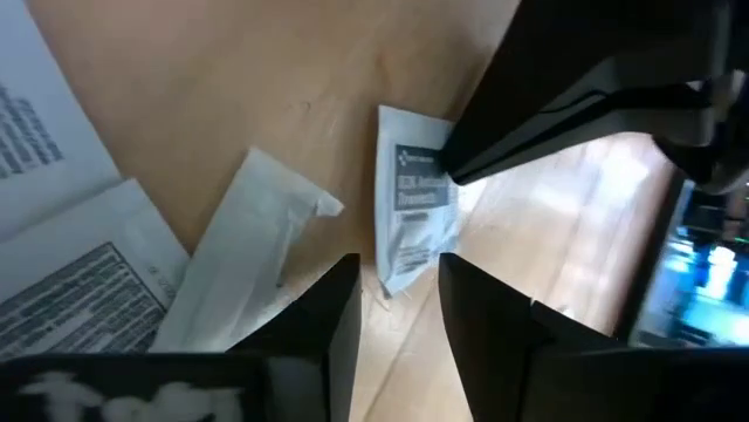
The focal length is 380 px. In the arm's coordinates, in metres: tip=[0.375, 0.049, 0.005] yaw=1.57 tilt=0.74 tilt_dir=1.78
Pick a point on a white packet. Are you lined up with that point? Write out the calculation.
White packet: at (414, 188)
Going straight down, the gripper lands at: (379, 262)
Error right in the image ≈ 0.016 m
Error up in the image ≈ 0.021 m
Image right, in the arm's axes = (cos(yaw), sin(yaw)) = (cos(1.57), sin(1.57)) = (0.001, 1.000)
Image up, in the arm's axes = (-sin(yaw), cos(yaw)) = (-1.000, 0.001)
Move = error right * image right + error up * image up = 0.016 * (0.001, 1.000) + 0.021 * (-1.000, 0.001) = (-0.021, 0.016) m
New position = tip + move = (0.375, 0.049) + (-0.021, 0.016) = (0.354, 0.065) m
Length of the move = sqrt((-0.021)^2 + 0.016^2) = 0.026 m
Lined up (within 0.02 m)? 0.026 >= 0.02, so no
